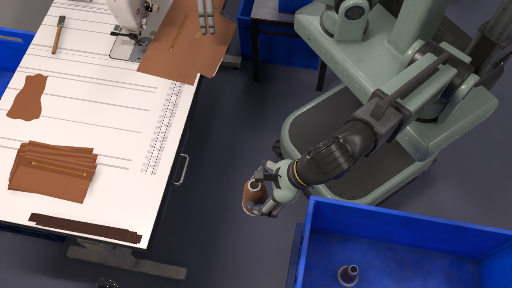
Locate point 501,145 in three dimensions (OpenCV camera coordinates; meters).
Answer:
(1.116, 0.007, 1.993)

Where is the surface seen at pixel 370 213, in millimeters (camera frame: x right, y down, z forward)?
(328, 199, 1256)

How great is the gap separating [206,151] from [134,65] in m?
0.763

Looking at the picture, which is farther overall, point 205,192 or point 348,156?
point 205,192

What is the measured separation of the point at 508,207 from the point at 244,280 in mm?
1157

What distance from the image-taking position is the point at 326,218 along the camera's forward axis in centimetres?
137.1

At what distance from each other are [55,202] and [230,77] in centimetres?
124.0

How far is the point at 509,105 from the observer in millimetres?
2087

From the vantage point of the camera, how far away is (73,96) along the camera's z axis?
127.2cm

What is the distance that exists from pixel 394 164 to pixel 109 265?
1.211 meters

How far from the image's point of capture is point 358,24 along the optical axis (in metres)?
1.226

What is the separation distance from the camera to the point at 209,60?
132.3 cm

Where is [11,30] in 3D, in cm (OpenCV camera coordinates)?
(-87.1, -40.4, 156.2)

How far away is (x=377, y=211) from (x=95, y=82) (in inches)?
35.30

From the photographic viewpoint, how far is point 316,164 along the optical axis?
2.533 ft

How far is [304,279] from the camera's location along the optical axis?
1425 millimetres

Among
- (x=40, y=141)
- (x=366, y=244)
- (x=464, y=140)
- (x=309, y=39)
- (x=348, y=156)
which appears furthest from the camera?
(x=464, y=140)

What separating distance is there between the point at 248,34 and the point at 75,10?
855 mm

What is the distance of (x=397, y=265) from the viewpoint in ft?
4.715

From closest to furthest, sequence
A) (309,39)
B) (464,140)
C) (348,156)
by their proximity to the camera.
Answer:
1. (348,156)
2. (309,39)
3. (464,140)

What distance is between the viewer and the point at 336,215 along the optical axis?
132.8 cm

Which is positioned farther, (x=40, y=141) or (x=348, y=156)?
(x=40, y=141)

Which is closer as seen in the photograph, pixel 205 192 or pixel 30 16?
pixel 205 192
